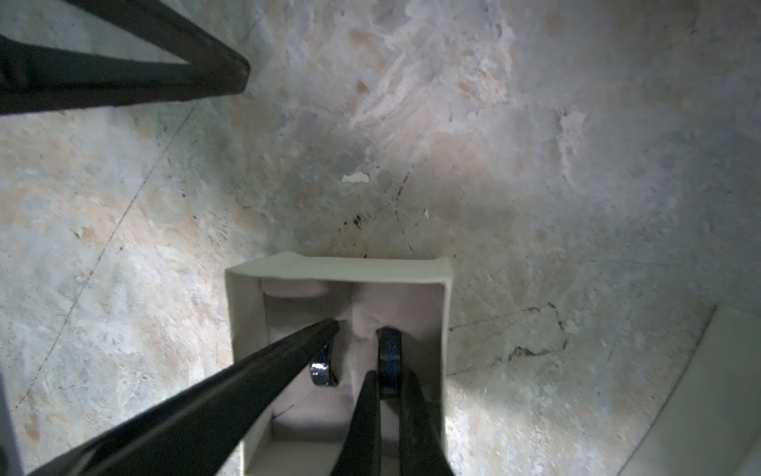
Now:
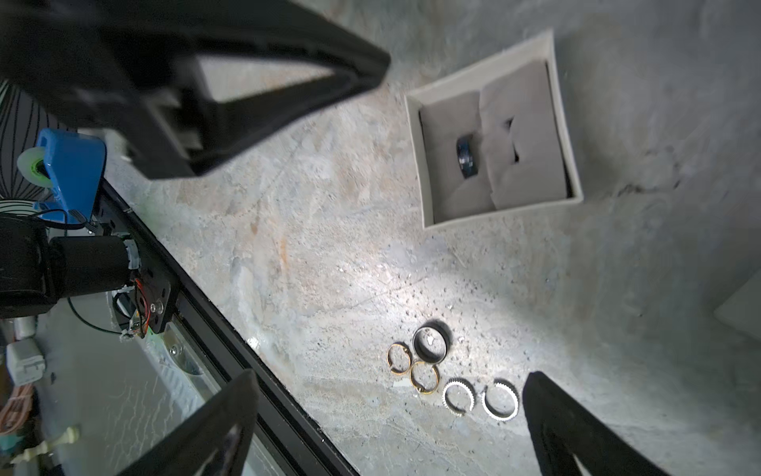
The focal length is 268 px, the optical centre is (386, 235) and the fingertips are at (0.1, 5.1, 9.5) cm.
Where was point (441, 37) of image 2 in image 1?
[257, 152]
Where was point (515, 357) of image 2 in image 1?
out of view
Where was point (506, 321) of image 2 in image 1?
out of view
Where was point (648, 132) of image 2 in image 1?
[528, 286]
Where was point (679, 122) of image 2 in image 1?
[556, 274]
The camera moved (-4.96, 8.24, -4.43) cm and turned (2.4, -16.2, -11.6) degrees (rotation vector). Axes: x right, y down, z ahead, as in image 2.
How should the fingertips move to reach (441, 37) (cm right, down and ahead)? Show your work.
Same point in image 1: (257, 152)
Lens distortion: small, but non-square pixels can throw off triangulation
Depth by eye: about 17.2 cm
Right of the camera: about 3.5 cm
Down from the camera: about -11.9 cm
Offset = (right, down, depth) - fingertips = (3.5, -11.9, 17.2) - (0.1, 5.1, 9.5) = (3.4, -17.0, 7.7) cm
Between the fingers? no
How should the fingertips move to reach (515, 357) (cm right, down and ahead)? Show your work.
Same point in image 1: out of view, so can't triangulate
Depth by eye: about 15.6 cm
Right of the camera: about 7.5 cm
Down from the camera: about 6.7 cm
Offset = (right, down, depth) - fingertips = (7.5, 6.7, 15.6) - (0.1, 5.1, 9.5) = (7.4, 1.6, 6.1) cm
Between the fingers? no
